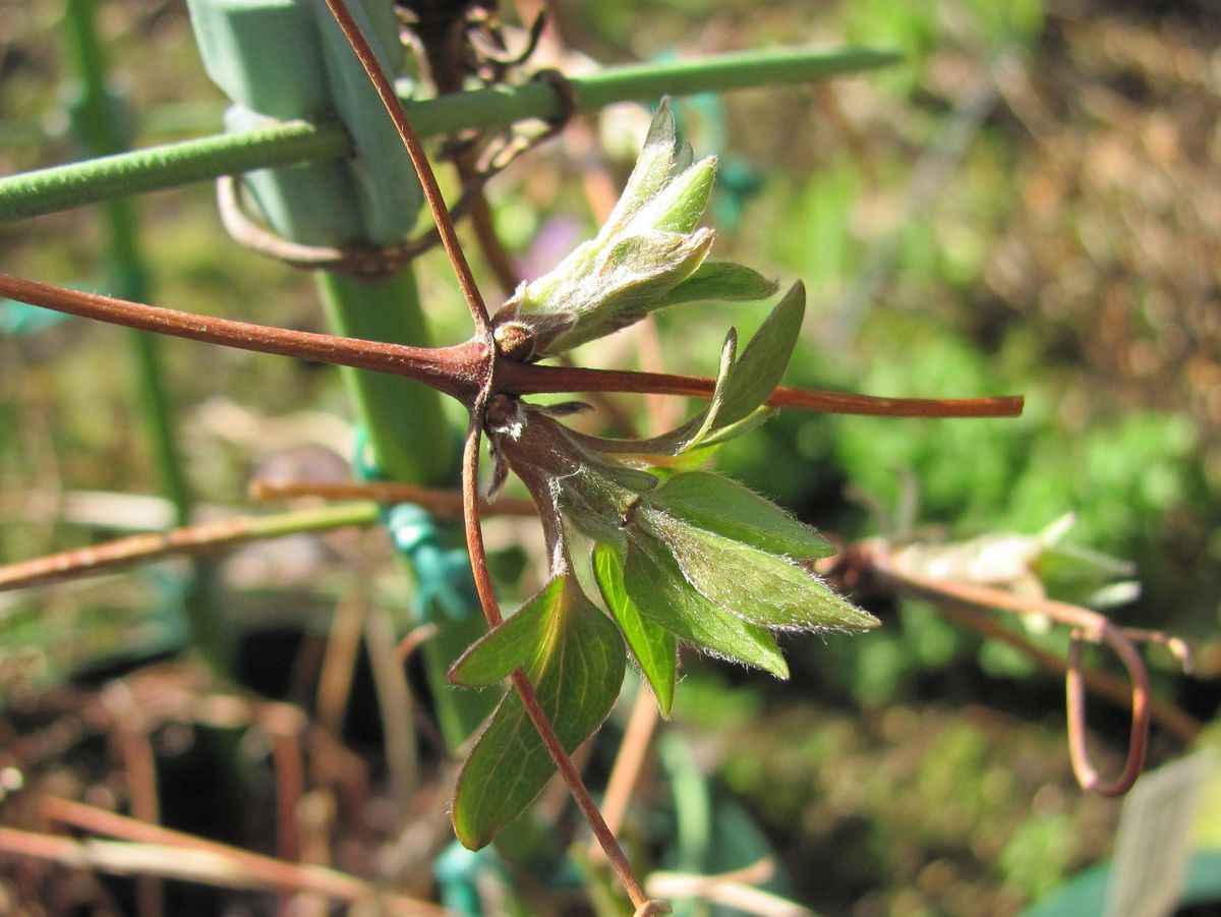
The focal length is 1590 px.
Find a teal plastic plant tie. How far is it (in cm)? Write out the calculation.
Pixel: (422, 549)
Opposite edges: (356, 426), (464, 619)
Apparent size = √((464 − 356)² + (619 − 426)²) = 221 px
Physical size ≈ 2.8 cm
Distance from the camera = focal length × physical size ÷ apparent size = 1590 × 2.8 ÷ 221 = 20.1 cm
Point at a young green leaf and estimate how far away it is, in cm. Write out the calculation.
Pixel: (564, 701)
Opposite edges: (464, 845), (603, 616)
Apparent size = √((603 − 464)² + (845 − 616)²) = 268 px
Physical size ≈ 2.7 cm
Distance from the camera = focal length × physical size ÷ apparent size = 1590 × 2.7 ÷ 268 = 16.0 cm
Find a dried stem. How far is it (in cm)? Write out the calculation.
Pixel: (1073, 677)
Opposite edges: (871, 542), (1147, 738)
Apparent size = √((1147 − 871)² + (738 − 542)²) = 339 px
Physical size ≈ 4.1 cm
Distance from the camera = focal length × physical size ÷ apparent size = 1590 × 4.1 ÷ 339 = 19.2 cm
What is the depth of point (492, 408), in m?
0.157
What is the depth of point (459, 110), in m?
0.169
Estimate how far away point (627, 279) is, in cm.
15.2
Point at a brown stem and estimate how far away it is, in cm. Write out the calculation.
Pixel: (704, 390)
Opposite edges: (496, 375), (1020, 411)
Apparent size = √((1020 − 496)² + (411 − 375)²) = 525 px
Physical size ≈ 5.5 cm
Distance from the camera = focal length × physical size ÷ apparent size = 1590 × 5.5 ÷ 525 = 16.7 cm
